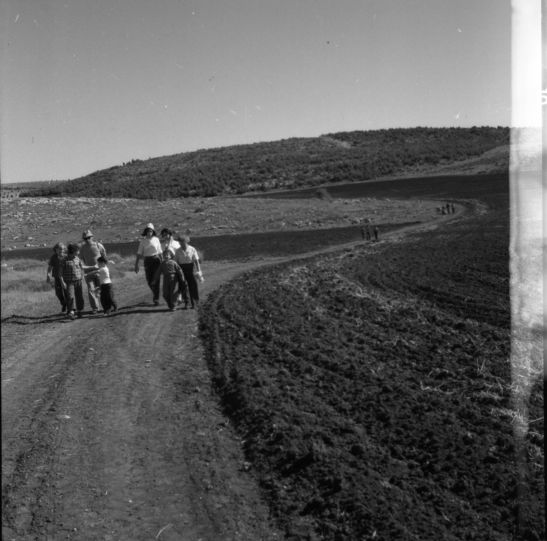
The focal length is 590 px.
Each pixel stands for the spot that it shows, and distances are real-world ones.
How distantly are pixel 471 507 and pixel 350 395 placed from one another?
2448mm

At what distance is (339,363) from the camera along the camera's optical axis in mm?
8000

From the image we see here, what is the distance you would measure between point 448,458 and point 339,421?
3.95 ft

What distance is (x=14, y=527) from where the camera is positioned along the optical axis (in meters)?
4.23

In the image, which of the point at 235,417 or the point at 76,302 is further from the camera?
the point at 76,302

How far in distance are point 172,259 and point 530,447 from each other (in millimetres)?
8023

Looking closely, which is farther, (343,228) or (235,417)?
(343,228)

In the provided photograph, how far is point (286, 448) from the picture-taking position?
5.48m

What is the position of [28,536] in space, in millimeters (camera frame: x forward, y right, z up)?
(4121, -1725, -1874)

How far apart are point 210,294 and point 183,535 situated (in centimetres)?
985

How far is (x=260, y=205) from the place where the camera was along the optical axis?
52.3 meters

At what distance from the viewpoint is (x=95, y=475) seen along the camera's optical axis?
4.99m

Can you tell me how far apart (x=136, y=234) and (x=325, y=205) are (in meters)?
18.6

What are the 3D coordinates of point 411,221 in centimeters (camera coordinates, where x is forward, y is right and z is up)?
(3991, 942, 337)

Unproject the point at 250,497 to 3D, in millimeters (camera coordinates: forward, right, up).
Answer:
(4730, -187, -1832)

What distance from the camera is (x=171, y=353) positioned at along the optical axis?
873 cm

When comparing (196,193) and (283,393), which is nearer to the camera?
(283,393)

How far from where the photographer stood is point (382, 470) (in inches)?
200

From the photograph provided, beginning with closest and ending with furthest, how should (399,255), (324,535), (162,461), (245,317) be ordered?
(324,535) < (162,461) < (245,317) < (399,255)

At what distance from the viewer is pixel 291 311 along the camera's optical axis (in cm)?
1170

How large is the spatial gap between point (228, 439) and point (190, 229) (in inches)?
1472

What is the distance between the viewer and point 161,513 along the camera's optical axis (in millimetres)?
4465

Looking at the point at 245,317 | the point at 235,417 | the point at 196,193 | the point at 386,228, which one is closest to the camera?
the point at 235,417
